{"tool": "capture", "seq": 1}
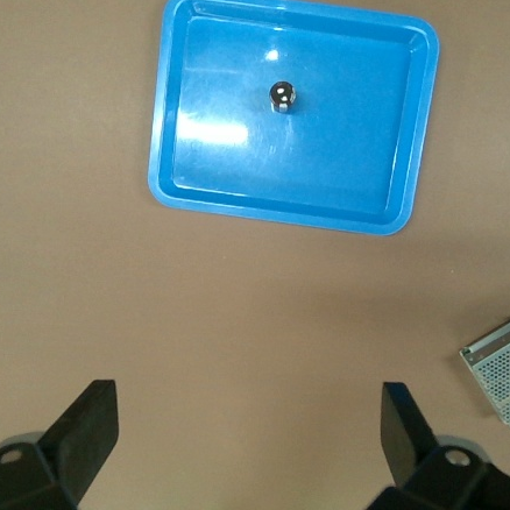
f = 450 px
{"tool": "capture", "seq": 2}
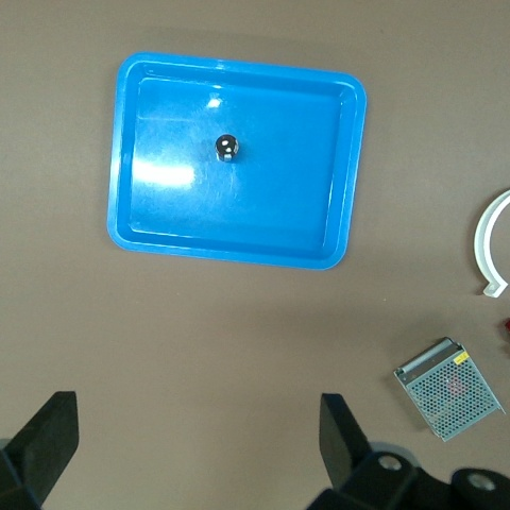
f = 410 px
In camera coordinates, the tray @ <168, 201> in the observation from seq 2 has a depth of five hundred ninety millimetres.
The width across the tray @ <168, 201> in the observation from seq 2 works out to three hundred thirty-six millimetres.
